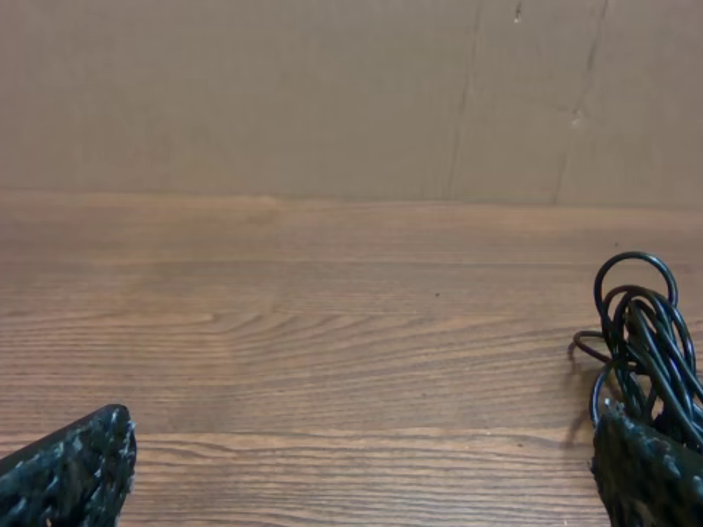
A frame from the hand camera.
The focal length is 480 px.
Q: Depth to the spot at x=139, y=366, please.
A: 13.5 inches.
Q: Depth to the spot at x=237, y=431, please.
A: 11.7 inches.
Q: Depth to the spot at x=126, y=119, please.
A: 22.1 inches.
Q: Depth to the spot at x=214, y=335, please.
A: 14.7 inches.
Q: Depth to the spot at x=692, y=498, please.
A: 2.6 inches.
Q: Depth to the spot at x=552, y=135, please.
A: 23.0 inches.
